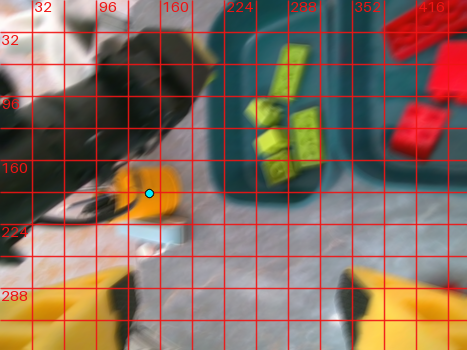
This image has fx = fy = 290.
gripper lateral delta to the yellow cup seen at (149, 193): Left 5.6 inches
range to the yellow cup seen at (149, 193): 18.3 inches
